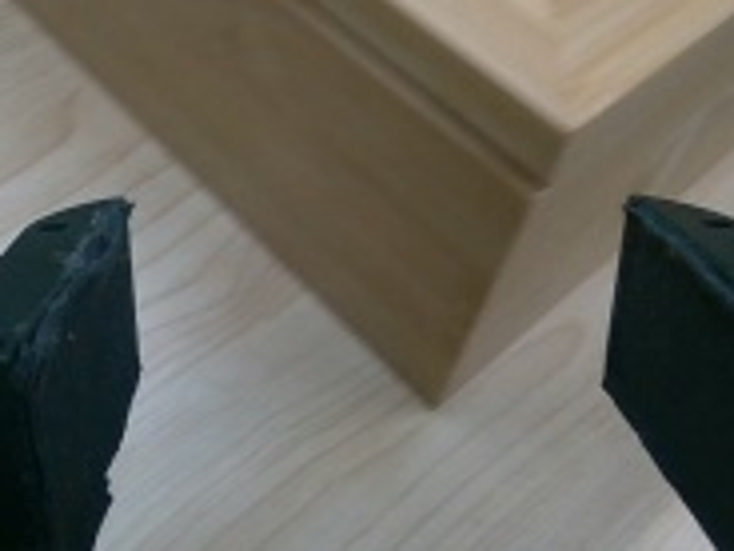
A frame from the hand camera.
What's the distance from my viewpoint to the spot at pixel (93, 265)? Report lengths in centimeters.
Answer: The spot at pixel (93, 265) sits about 9.1 centimeters away.
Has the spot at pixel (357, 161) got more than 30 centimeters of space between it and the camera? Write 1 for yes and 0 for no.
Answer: 0
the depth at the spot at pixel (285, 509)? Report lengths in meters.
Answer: That's 0.170 meters.
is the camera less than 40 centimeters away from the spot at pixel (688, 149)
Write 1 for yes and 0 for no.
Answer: 1
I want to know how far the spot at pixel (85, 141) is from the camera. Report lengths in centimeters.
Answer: About 21.4 centimeters.
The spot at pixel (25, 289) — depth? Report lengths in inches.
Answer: The depth is 3.2 inches.
